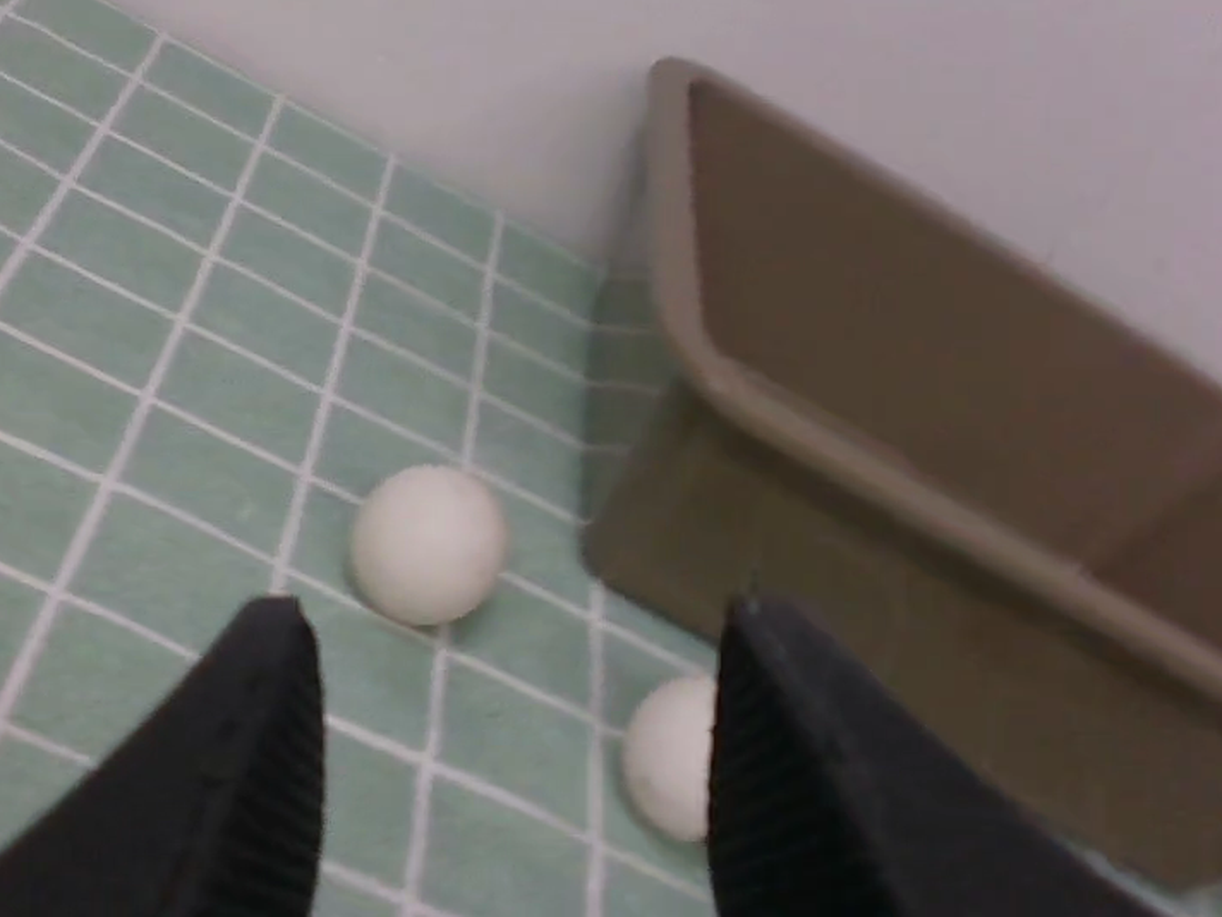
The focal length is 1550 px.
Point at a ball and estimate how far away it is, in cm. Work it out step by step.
Position in the image: (429, 536)
Endpoints: (429, 466), (429, 625)
Span in the image = 625 - 466 = 159 px
Real span ≈ 4.0 cm
Distance from the camera = focal length · real span / span in the image = 1550 · 4.0 / 159 = 39.0 cm
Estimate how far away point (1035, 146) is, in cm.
59.3
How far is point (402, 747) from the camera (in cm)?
36.7
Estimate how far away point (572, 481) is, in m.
0.49
